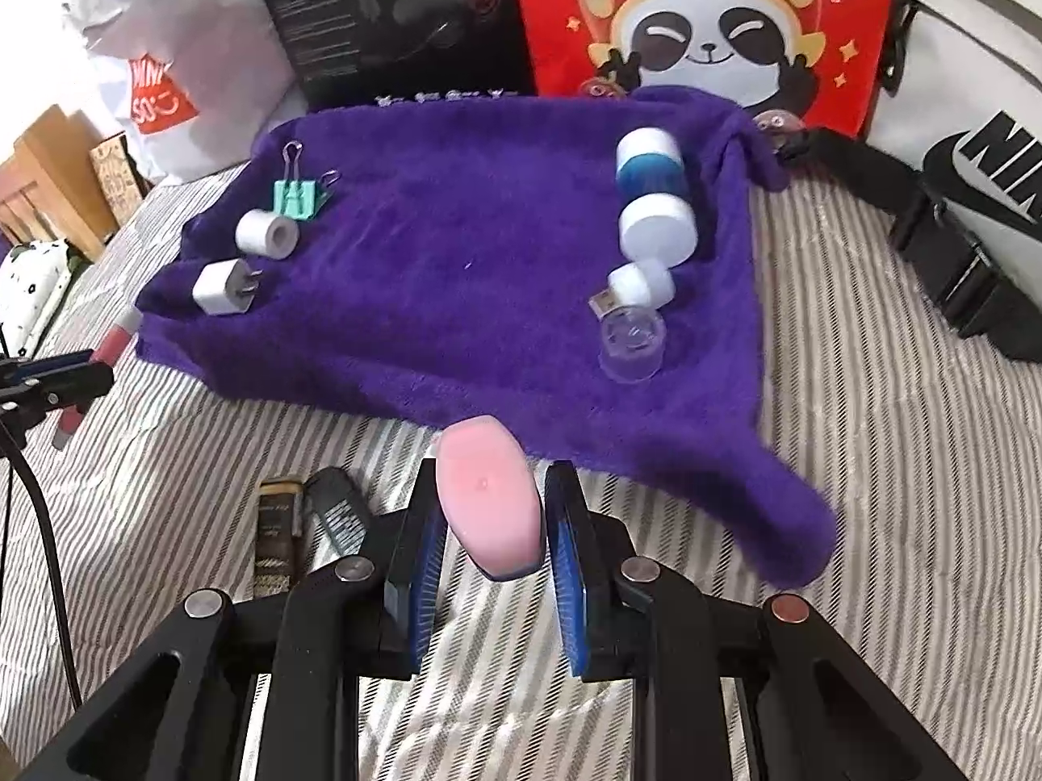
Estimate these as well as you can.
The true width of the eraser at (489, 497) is 2cm.
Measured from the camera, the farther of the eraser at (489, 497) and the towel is the towel.
